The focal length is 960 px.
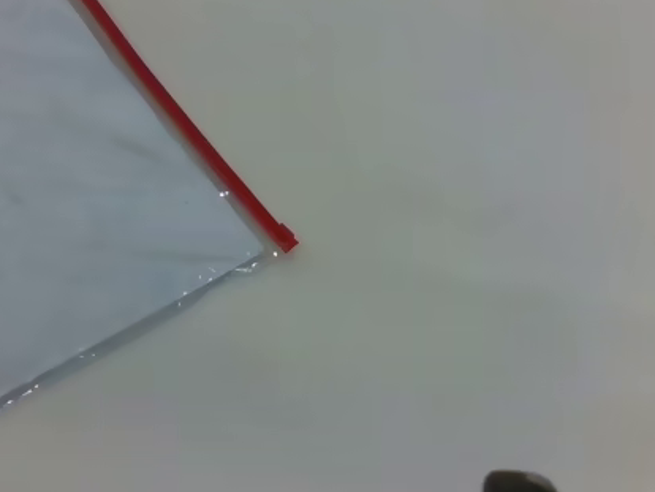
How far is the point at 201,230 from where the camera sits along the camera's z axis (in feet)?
1.83

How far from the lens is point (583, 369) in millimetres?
522

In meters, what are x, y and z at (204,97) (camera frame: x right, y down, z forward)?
(-0.078, -0.095, 0.613)

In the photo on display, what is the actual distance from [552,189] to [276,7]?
225mm

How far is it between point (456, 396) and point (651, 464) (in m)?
0.10

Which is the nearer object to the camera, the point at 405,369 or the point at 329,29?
the point at 405,369

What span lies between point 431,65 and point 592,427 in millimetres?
258

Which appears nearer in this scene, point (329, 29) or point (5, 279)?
point (5, 279)

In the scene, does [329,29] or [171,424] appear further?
[329,29]

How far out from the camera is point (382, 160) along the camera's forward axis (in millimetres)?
592

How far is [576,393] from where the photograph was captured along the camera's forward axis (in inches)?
20.24

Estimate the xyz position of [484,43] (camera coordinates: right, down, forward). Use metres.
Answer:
(0.103, -0.133, 0.649)

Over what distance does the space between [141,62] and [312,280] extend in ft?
0.64

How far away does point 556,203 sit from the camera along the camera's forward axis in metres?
0.58

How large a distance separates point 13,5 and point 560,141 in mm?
371

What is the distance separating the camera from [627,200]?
584 mm

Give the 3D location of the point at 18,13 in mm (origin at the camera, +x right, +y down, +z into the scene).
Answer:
(-208, -156, 645)

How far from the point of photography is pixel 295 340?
522mm

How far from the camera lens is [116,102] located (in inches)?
23.89

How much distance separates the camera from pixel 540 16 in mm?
664

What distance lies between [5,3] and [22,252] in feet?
0.67
